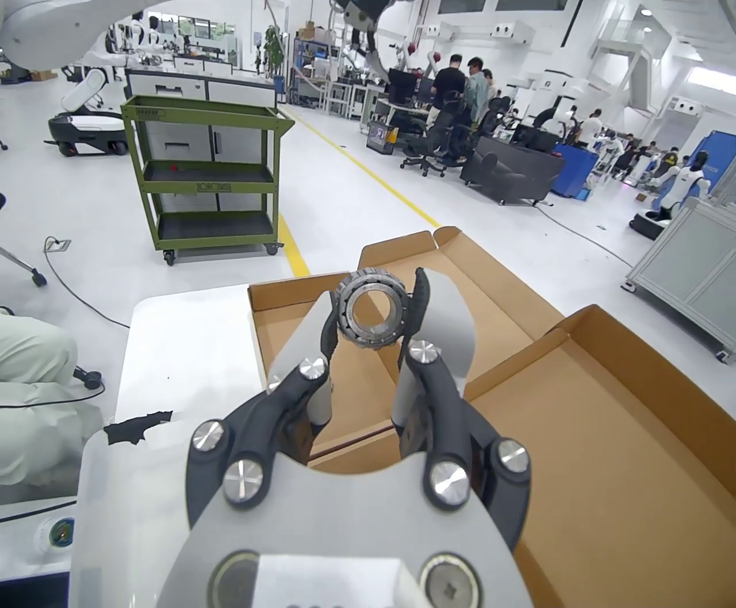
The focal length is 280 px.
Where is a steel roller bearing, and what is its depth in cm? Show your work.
Position in the image: (369, 279)
Edges: (365, 347), (376, 268)
Size in the image = √((376 - 365)² + (347 - 268)²) = 80 px
Real size ≈ 3.7 cm
Depth = focal length · real size / size in the image = 280 · 3.7 / 80 = 12.9 cm
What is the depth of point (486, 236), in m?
2.458
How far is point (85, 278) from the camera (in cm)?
126.0
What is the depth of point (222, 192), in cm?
132.1
